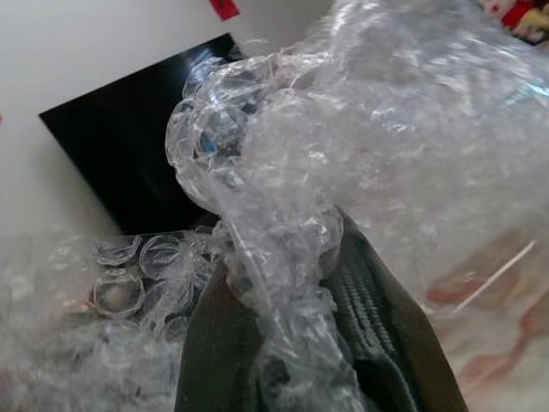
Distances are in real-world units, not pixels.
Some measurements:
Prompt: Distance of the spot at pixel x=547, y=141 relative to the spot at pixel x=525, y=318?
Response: Just about 240 mm.

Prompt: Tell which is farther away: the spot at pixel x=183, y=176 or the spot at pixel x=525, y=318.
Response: Farther: the spot at pixel x=525, y=318

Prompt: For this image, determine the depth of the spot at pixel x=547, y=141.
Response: Its depth is about 118 mm.

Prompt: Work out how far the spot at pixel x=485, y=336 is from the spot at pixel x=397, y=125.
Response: I get 269 mm.

